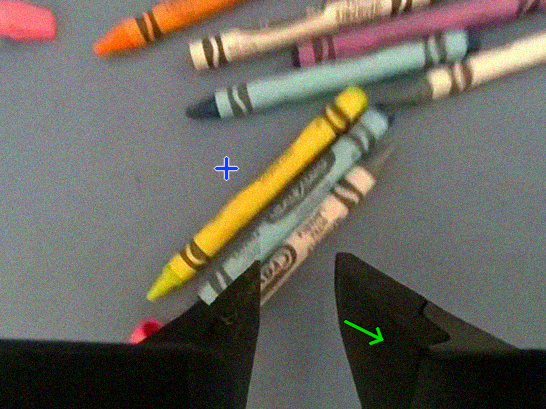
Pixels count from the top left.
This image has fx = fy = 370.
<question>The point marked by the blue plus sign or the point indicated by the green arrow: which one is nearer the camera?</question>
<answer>the point indicated by the green arrow</answer>
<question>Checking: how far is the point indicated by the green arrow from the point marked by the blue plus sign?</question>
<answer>~71 millimeters</answer>
